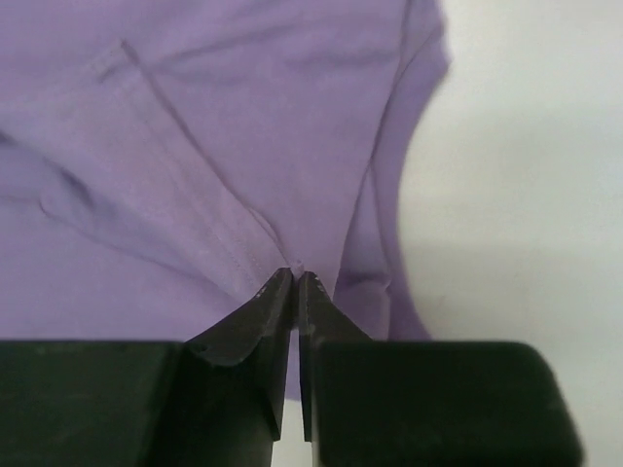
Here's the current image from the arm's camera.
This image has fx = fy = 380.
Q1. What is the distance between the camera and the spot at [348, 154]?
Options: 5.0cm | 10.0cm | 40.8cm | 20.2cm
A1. 20.2cm

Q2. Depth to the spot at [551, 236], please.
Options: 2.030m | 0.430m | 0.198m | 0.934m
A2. 0.198m

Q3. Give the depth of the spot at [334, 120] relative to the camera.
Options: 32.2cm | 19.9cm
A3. 19.9cm

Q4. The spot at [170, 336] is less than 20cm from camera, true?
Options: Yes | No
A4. No

